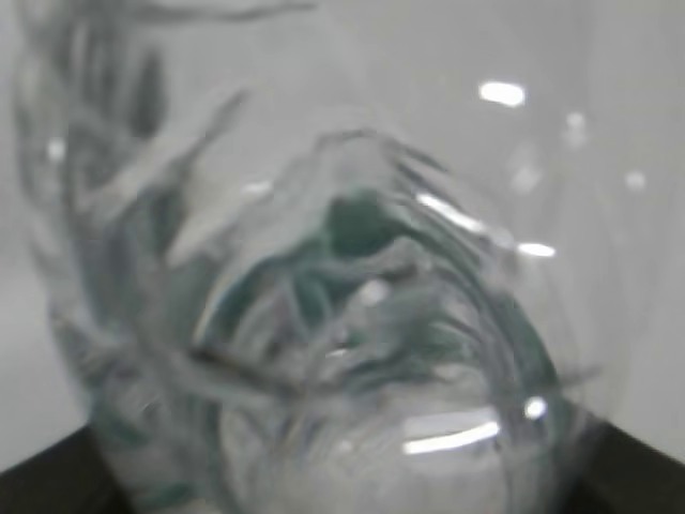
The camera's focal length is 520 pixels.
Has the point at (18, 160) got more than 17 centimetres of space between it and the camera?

yes

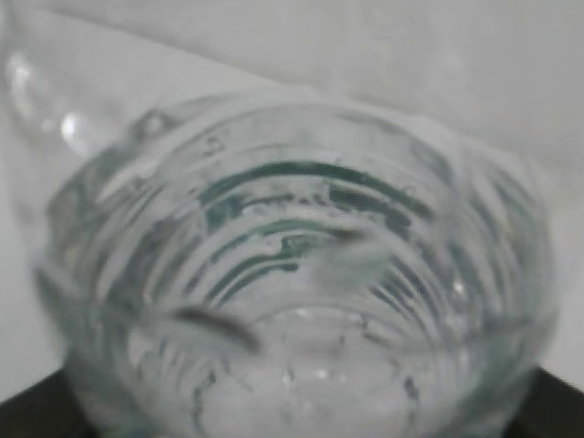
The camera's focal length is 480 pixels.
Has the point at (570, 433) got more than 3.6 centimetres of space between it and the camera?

yes

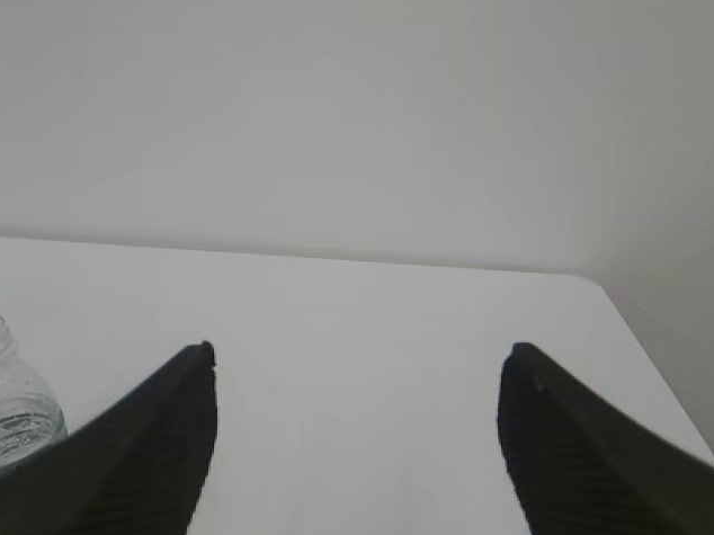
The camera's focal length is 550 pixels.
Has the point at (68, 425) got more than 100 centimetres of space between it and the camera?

no

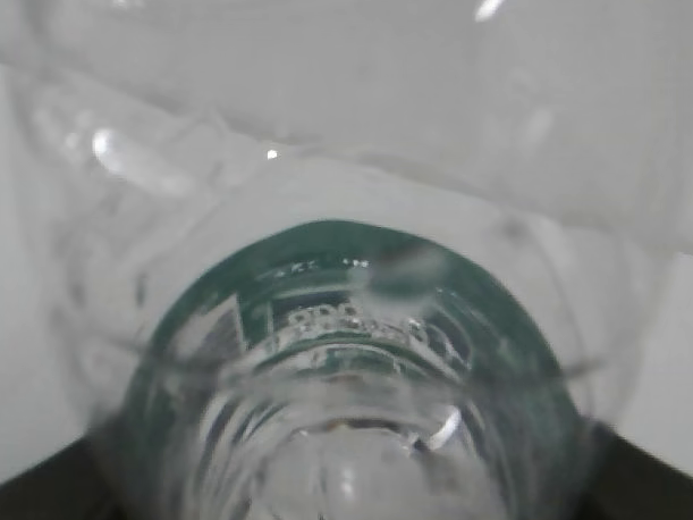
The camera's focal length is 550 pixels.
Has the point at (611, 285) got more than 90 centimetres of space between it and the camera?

no

